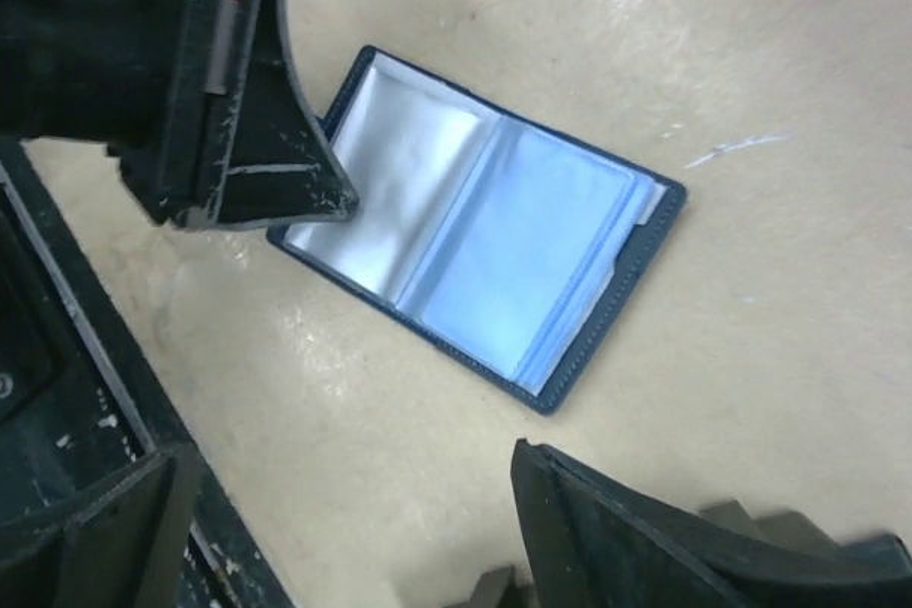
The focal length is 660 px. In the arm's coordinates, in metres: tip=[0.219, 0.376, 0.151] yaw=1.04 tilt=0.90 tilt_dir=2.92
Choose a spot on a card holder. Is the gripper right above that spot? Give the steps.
Card holder: at (504, 235)
Where the gripper would land: (474, 422)
Offset right in the image: about 0.016 m
Offset up in the image: about 0.079 m
Image right, in the arm's axes = (cos(yaw), sin(yaw)) = (cos(1.04), sin(1.04)) = (0.506, 0.862)
Image up, in the arm's axes = (-sin(yaw), cos(yaw)) = (-0.862, 0.506)
Move = offset right * image right + offset up * image up = 0.016 * (0.506, 0.862) + 0.079 * (-0.862, 0.506) = (-0.060, 0.054) m
New position = tip + move = (0.219, 0.376) + (-0.060, 0.054) = (0.159, 0.430) m
Distance to move = sqrt((-0.060)^2 + 0.054^2) = 0.081 m
Lined up (within 0.02 m)? 0.081 >= 0.02, so no
